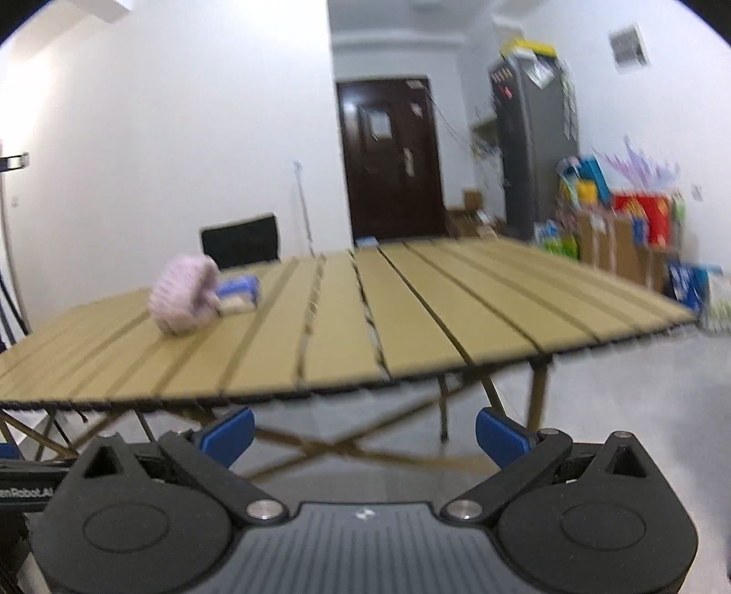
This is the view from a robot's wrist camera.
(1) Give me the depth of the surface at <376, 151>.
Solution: approx. 370.5 cm
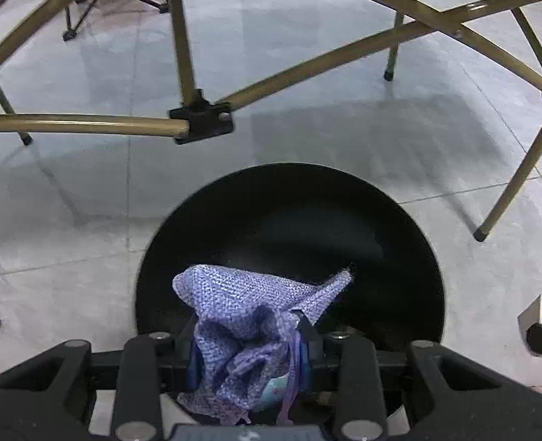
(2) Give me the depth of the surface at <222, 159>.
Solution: approx. 67.1 cm
